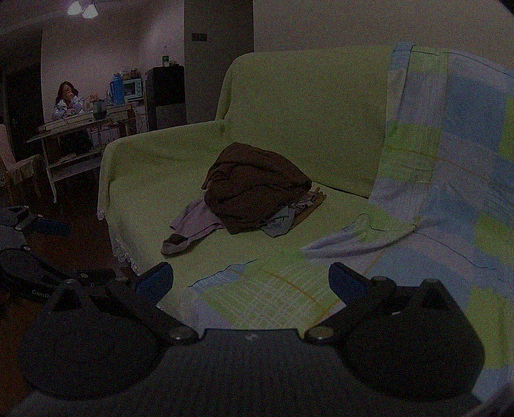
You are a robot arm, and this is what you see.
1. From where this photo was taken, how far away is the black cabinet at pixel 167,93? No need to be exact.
205 cm
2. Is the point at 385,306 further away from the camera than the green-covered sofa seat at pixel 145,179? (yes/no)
No
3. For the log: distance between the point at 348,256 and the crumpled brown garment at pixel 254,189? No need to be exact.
24 cm
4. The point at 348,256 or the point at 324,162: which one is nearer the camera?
The point at 348,256
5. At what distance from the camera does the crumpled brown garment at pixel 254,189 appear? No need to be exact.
53 cm
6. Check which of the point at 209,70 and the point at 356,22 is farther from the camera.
The point at 209,70
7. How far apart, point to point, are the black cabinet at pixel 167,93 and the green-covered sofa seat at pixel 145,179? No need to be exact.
158 cm
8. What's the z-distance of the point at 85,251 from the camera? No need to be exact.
134 cm
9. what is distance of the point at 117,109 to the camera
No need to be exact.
201 cm
